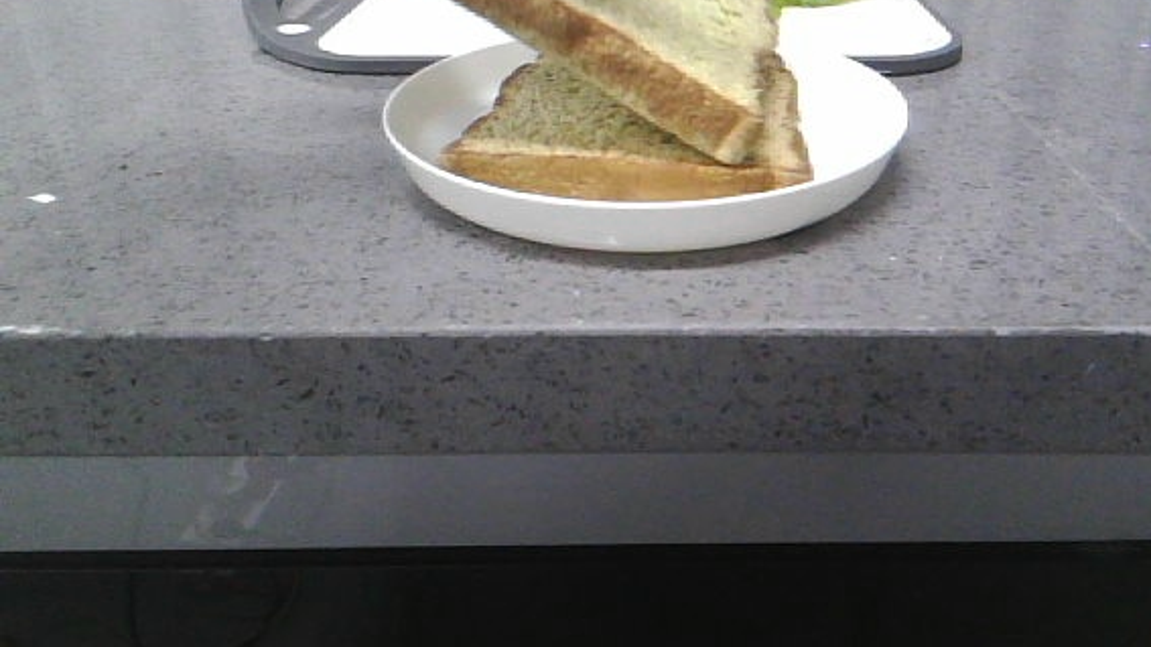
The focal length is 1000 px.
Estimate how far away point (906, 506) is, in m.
0.31
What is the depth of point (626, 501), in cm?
30.5
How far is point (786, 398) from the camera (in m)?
0.27
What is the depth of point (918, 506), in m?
0.31
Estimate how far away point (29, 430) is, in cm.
27.0
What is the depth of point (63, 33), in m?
0.88
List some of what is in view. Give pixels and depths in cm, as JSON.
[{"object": "white round plate", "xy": [853, 120], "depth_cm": 37.9}]
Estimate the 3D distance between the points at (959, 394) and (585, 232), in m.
0.11
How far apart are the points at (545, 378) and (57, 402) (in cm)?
13.0
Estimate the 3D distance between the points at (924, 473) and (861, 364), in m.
0.06
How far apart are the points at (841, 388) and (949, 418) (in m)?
0.03
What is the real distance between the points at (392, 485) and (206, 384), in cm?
6.6
